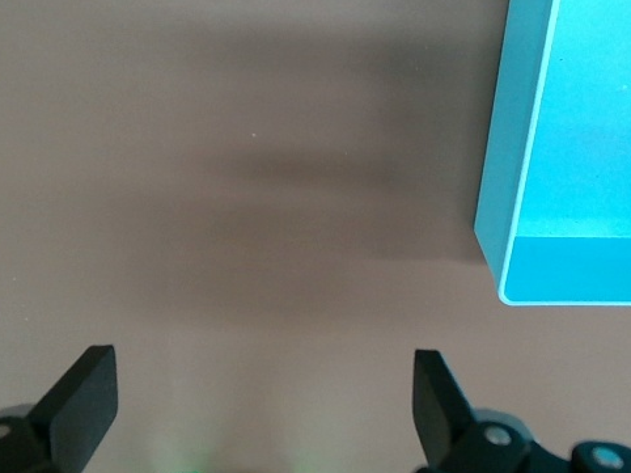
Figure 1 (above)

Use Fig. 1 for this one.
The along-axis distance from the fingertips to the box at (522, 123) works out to 221 mm.
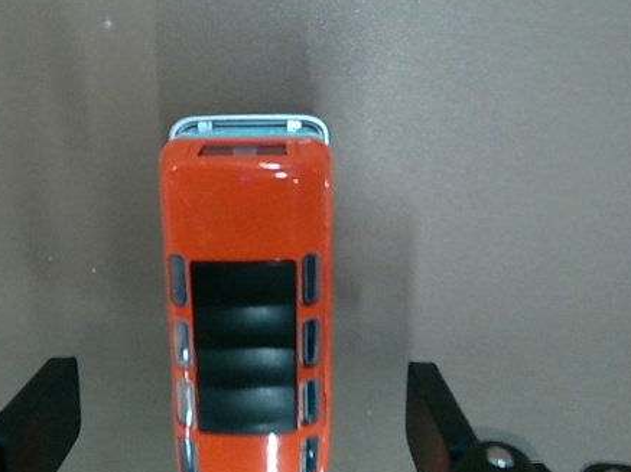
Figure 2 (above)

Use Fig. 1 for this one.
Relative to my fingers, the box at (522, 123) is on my right.
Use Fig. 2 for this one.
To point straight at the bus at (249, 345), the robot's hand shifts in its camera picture up.
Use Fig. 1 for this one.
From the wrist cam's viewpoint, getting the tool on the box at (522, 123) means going up.
